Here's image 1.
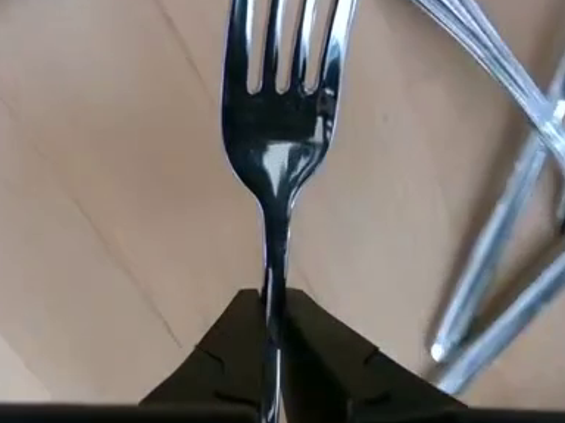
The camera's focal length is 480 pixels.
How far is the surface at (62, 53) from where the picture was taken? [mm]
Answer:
112
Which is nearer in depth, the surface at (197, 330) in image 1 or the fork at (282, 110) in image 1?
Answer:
fork at (282, 110) in image 1
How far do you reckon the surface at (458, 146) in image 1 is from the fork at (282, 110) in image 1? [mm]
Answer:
60
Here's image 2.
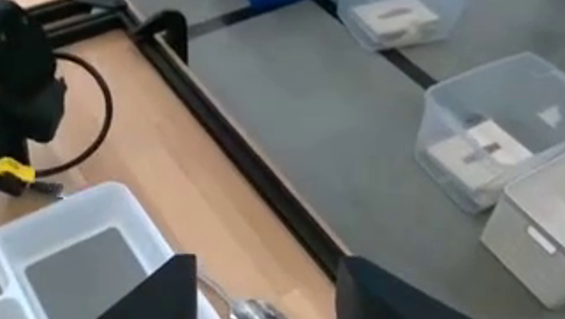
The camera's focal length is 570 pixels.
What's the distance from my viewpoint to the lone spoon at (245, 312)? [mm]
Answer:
494
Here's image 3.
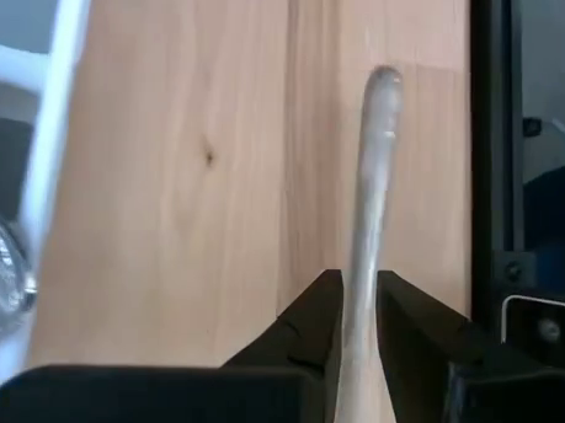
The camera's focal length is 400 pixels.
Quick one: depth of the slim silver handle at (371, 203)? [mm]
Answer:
169
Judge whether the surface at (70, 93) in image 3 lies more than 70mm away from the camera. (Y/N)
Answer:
Y
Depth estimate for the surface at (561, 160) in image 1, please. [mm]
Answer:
147
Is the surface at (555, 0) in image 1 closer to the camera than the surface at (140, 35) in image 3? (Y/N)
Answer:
Y
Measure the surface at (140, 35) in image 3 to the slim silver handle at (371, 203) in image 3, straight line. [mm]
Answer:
112
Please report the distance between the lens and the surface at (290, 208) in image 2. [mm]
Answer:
582
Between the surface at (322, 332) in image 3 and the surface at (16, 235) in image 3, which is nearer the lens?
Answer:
surface at (322, 332) in image 3
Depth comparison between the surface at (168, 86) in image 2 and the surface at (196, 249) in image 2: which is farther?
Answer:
surface at (168, 86) in image 2
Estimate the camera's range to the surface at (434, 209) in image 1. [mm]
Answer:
148
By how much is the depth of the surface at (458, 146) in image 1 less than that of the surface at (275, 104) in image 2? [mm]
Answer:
1965
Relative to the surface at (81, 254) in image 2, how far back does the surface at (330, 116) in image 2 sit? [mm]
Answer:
1574
